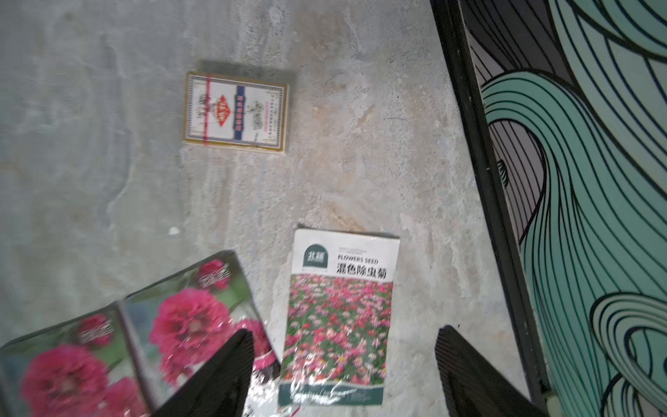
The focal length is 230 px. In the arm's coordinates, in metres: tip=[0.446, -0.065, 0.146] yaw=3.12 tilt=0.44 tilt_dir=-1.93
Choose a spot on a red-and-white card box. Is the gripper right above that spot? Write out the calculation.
Red-and-white card box: at (237, 112)
Where the gripper would land: (316, 249)
Error right in the picture ≈ -0.075 m
Error up in the picture ≈ 0.124 m
Picture right, in the arm's axes = (cos(yaw), sin(yaw)) = (cos(3.12), sin(3.12)) = (-1.000, 0.022)
Picture up, in the arm's axes = (-sin(yaw), cos(yaw)) = (-0.022, -1.000)
Move = error right × picture right + error up × picture up = -0.075 × (-1.000, 0.022) + 0.124 × (-0.022, -1.000) = (0.072, -0.126) m
Goal = tip + move = (0.446, -0.065) + (0.072, -0.126) = (0.518, -0.191) m
Length of the move = √(0.072² + (-0.126)²) = 0.145 m
Lined up (within 0.02 m)? 0.145 ≥ 0.02, so no
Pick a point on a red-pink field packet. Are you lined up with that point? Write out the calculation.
Red-pink field packet: at (339, 317)
Where the gripper would land: (316, 249)
Error right in the picture ≈ 0.027 m
Error up in the picture ≈ -0.070 m
Picture right, in the arm's axes = (cos(yaw), sin(yaw)) = (cos(3.12), sin(3.12)) = (-1.000, 0.022)
Picture up, in the arm's axes = (-sin(yaw), cos(yaw)) = (-0.022, -1.000)
Move = error right × picture right + error up × picture up = 0.027 × (-1.000, 0.022) + (-0.070) × (-0.022, -1.000) = (-0.025, 0.071) m
Goal = tip + move = (0.446, -0.065) + (-0.025, 0.071) = (0.421, 0.006) m
Length of the move = √((-0.025)² + 0.071²) = 0.075 m
Lined up (within 0.02 m)? 0.075 ≥ 0.02, so no
